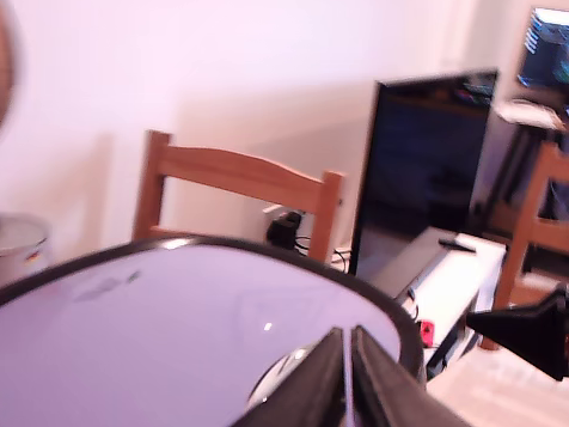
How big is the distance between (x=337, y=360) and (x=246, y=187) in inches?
27.56

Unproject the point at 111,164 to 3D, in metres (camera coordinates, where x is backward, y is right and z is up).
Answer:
(-0.893, -0.275, 0.079)

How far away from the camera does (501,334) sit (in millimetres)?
530

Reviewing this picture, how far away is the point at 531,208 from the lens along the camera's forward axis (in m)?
1.048

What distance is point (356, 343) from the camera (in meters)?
0.119

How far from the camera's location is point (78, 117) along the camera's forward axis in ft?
2.700

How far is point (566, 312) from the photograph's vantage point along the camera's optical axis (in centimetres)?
48.0

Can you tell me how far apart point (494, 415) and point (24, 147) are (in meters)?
0.889

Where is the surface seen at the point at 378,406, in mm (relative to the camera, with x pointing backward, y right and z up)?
(-91, 16, -33)

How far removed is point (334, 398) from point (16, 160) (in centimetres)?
76.2

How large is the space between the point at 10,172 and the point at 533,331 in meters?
0.679

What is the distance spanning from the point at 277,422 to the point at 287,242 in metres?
1.158

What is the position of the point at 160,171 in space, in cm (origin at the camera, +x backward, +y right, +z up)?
(-85.0, -18.9, 6.4)

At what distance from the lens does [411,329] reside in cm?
32.8

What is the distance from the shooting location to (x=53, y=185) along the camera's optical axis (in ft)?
2.682

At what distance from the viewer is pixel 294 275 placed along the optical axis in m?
0.396

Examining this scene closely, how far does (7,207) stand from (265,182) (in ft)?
1.147

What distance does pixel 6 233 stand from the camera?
579 millimetres
